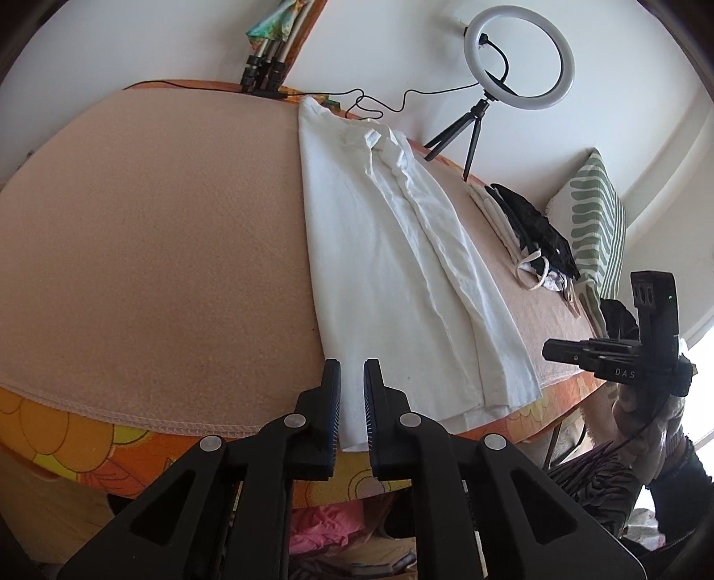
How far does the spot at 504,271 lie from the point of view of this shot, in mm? From where the picture was taken, the spot at 504,271 is about 364 millimeters away.
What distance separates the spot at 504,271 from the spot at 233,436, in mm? The vector from the spot at 504,271 to the spot at 233,436 has a length of 396 millimeters.
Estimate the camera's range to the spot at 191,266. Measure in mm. The estimated depth of the spot at 191,266 from the camera is 153 millimeters.
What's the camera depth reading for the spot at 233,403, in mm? From the viewpoint of this photo, the spot at 233,403 is 121 millimeters away.
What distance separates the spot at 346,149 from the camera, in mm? The camera depth at the spot at 346,149 is 335 millimeters.
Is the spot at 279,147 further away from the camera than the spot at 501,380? yes
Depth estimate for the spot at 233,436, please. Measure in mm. The z-distance from the camera to the spot at 233,436 is 112 millimeters.
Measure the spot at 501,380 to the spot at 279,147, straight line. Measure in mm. The segment joining the spot at 501,380 and the spot at 279,147 has a length of 337 millimeters.
